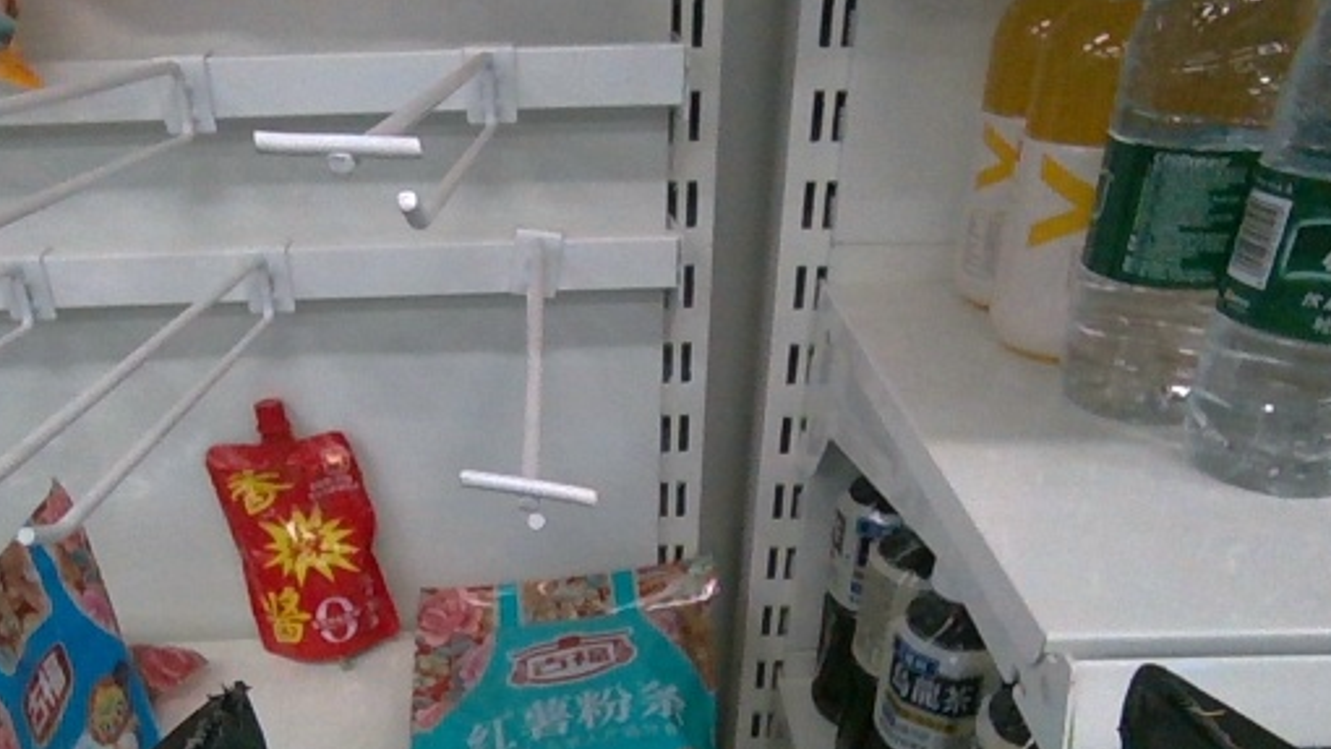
If this photo were cut into a left photo and a right photo, which one, left or right, would the red pouch mostly fit into?
[A] right
[B] left
Answer:
[B] left
Suppose the image is cut down the middle and the two halves trade places. Would the red pouch then sit in the left-hand half?
[A] no
[B] yes
Answer:
[A] no
